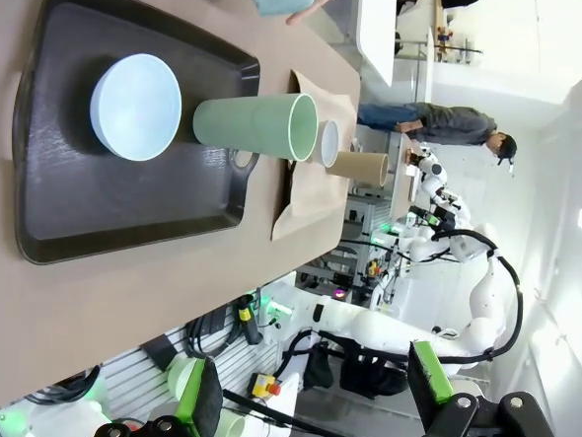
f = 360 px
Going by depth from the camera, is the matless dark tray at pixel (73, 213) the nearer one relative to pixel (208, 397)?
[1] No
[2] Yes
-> 1
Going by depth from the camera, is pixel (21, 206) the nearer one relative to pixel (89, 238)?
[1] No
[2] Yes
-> 2
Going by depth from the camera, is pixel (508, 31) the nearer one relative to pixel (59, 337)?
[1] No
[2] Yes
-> 1
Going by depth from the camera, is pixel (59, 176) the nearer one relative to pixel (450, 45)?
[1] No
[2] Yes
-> 2
